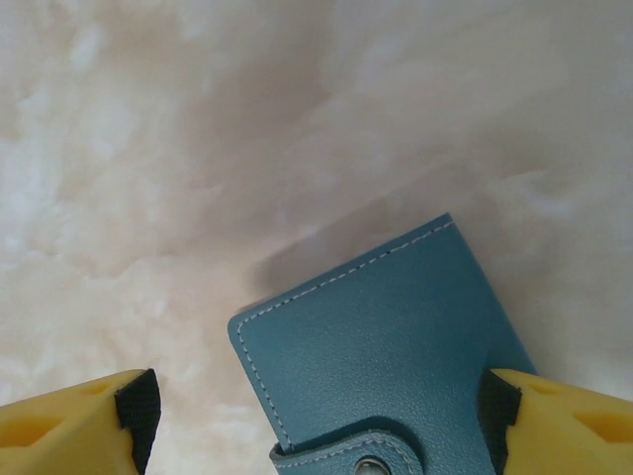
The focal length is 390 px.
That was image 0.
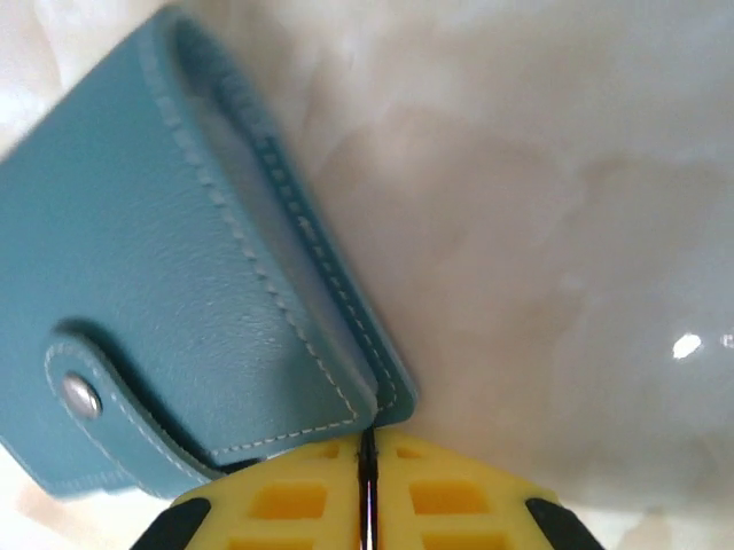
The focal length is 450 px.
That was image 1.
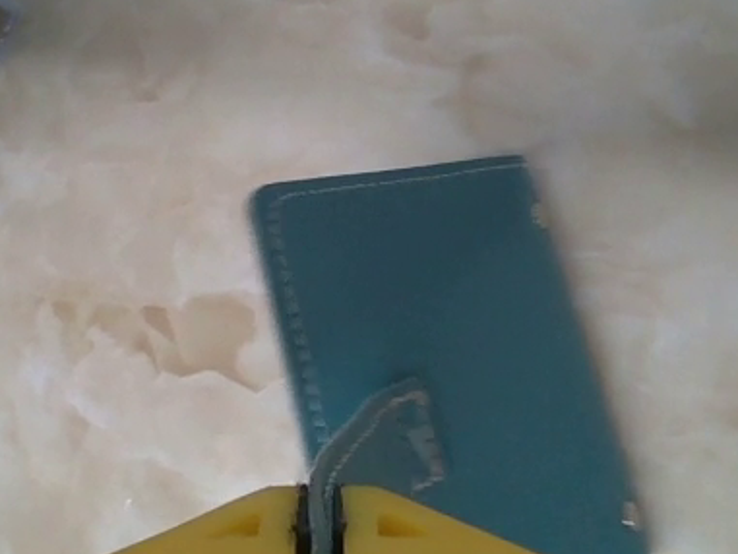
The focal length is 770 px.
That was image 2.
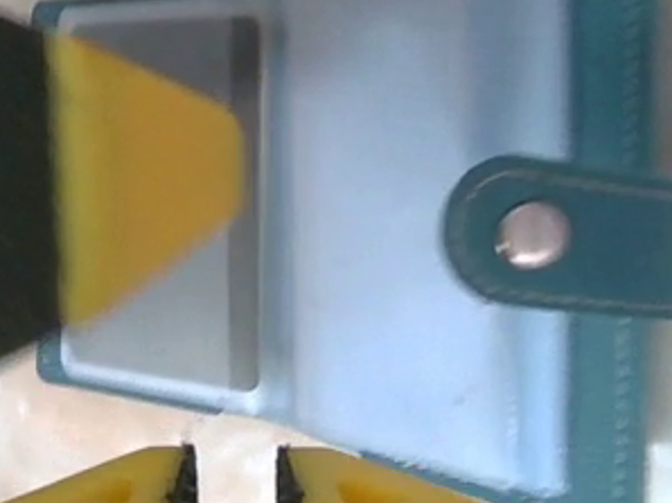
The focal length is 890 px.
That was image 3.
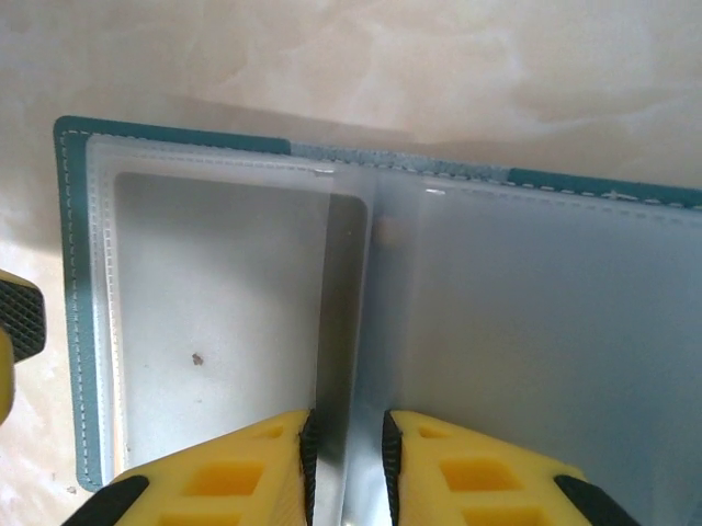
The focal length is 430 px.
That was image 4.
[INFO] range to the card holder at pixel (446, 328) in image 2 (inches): 6.0
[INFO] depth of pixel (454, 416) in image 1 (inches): 3.5
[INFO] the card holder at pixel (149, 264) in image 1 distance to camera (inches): 2.9
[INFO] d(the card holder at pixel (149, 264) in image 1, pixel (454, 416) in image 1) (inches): 2.4
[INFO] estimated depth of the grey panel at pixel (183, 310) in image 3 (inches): 8.4
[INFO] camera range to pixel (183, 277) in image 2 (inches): 9.1
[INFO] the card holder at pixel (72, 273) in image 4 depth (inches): 4.2
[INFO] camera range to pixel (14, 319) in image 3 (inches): 4.0
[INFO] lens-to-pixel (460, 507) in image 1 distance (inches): 2.8
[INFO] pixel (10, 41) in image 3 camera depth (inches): 3.8
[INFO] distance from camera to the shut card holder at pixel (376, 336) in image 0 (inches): 4.1
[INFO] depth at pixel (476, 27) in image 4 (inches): 2.9
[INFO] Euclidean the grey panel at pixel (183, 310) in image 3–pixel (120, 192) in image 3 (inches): 4.3
